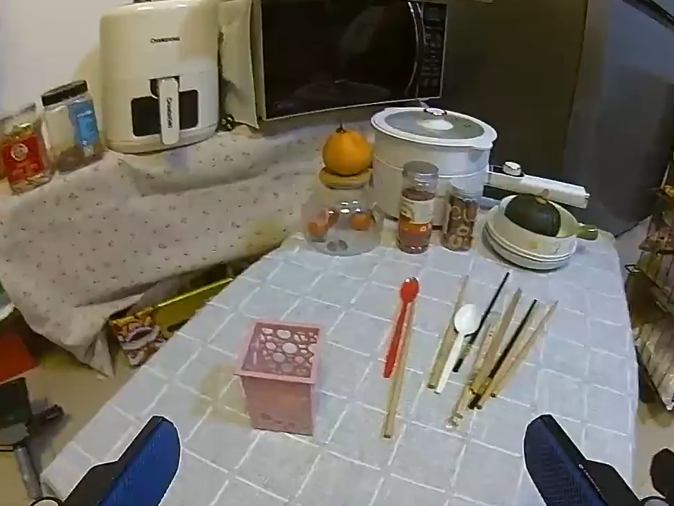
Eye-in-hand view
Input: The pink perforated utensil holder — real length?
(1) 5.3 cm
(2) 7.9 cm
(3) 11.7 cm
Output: (3)
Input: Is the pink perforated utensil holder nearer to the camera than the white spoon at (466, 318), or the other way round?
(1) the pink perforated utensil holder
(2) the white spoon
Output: (1)
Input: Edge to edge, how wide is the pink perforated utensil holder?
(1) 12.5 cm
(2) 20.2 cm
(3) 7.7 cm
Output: (3)
